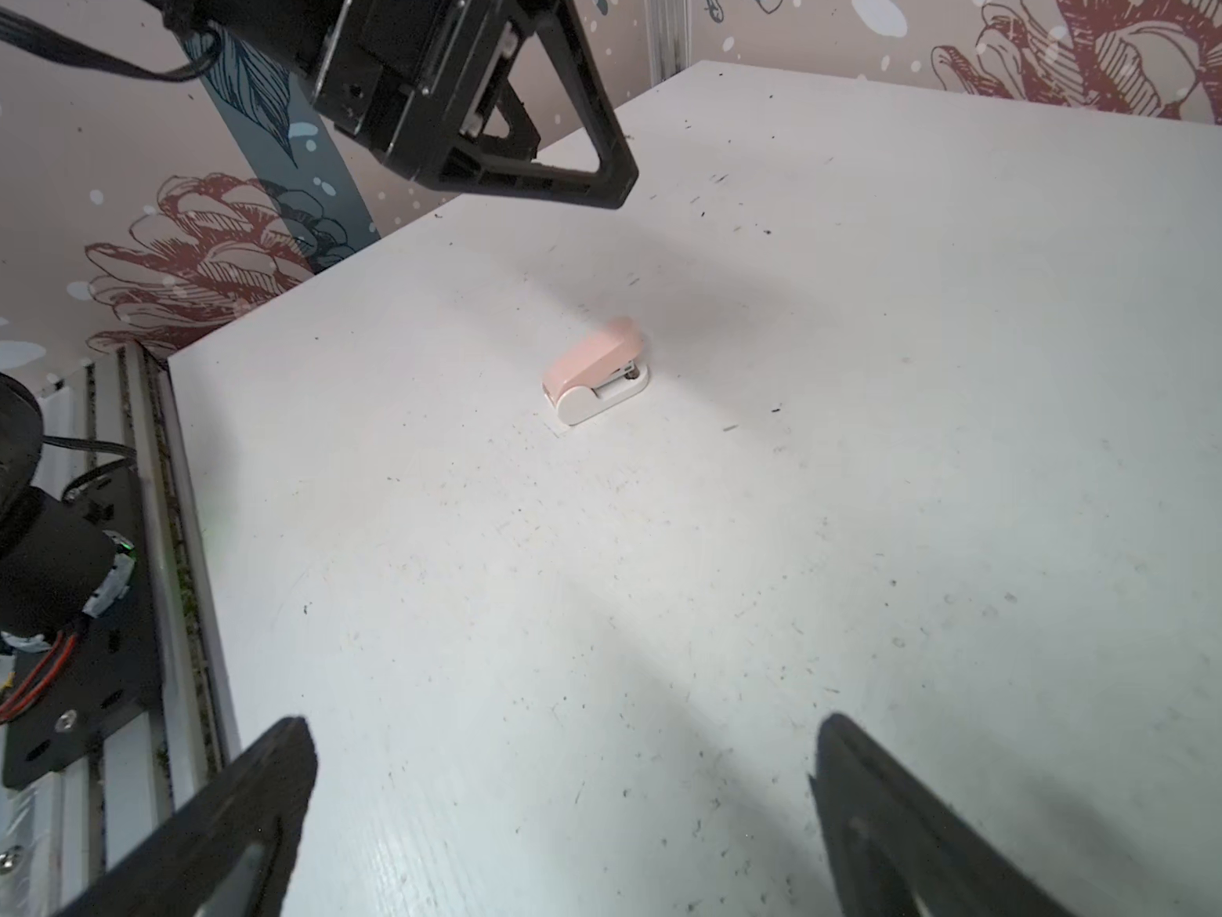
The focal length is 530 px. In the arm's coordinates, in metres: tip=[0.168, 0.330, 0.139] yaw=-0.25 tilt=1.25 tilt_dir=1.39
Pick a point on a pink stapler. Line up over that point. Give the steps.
Pink stapler: pixel (599, 373)
Going straight down, the gripper lands at: (636, 860)
Offset right in the image ≈ 0.005 m, ignoring height (the point only appears left of the landing spot because of the viewpoint)
Offset up in the image ≈ 0.215 m
Image right, in the arm's axes = (cos(yaw), sin(yaw)) = (cos(-0.25), sin(-0.25)) = (0.969, -0.247)
Image up, in the arm's axes = (-sin(yaw), cos(yaw)) = (0.247, 0.969)
Move = offset right · image right + offset up · image up = 0.005 · (0.969, -0.247) + 0.215 · (0.247, 0.969) = (0.058, 0.207) m
New position = tip + move = (0.168, 0.330) + (0.058, 0.207) = (0.226, 0.537) m
Length of the move = √(0.058² + 0.207²) = 0.215 m
Already lined up (within 0.02 m)? 0.215 ≥ 0.02, so no
